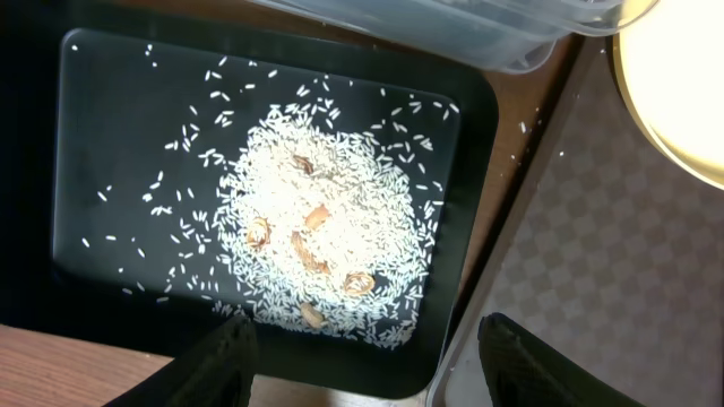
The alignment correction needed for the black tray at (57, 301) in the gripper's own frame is 20 centimeters to the left and 9 centimeters down.
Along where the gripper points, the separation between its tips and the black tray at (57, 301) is 12 centimeters.
